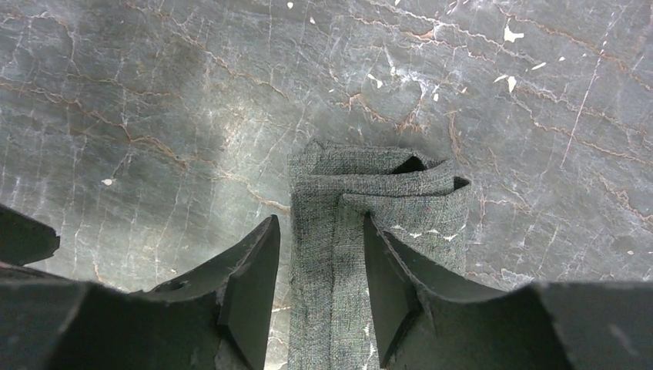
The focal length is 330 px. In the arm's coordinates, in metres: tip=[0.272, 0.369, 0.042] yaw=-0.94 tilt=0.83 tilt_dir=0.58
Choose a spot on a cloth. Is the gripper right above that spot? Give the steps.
Cloth: at (346, 183)
Spot straight below the gripper: (320, 220)
Offset right in the image: about 0.012 m
Offset up in the image: about 0.018 m
Image right, in the arm's axes = (cos(yaw), sin(yaw)) = (cos(-0.94), sin(-0.94)) = (0.590, -0.808)
Image up, in the arm's axes = (-sin(yaw), cos(yaw)) = (0.808, 0.590)
Move = offset right * image right + offset up * image up = 0.012 * (0.590, -0.808) + 0.018 * (0.808, 0.590) = (0.022, 0.001) m
New position = tip + move = (0.272, 0.369) + (0.022, 0.001) = (0.294, 0.370) m
Distance to move = sqrt(0.022^2 + 0.001^2) = 0.022 m
Lined up (within 0.02 m)? 0.022 >= 0.02, so no
